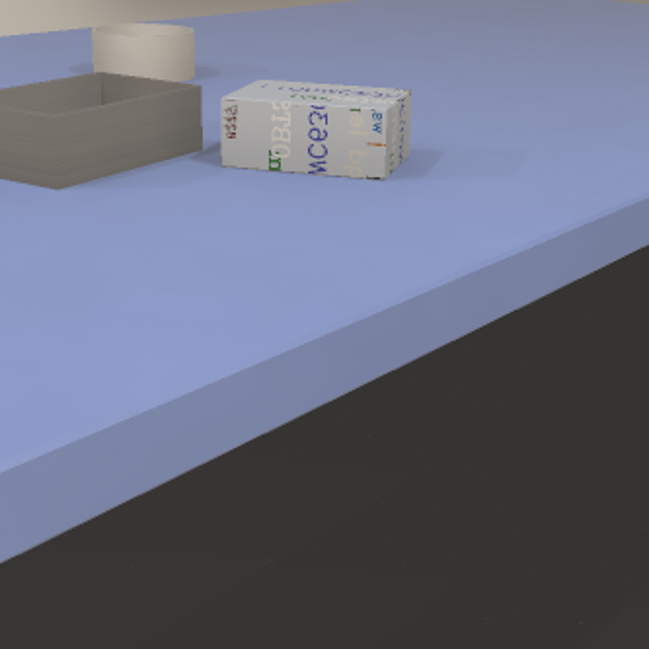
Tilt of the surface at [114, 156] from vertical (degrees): 0 deg
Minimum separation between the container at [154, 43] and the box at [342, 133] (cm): 21.9 cm
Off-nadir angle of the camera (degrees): 70 deg
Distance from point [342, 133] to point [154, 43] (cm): 31.0 cm
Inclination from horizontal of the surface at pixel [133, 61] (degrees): 90 deg
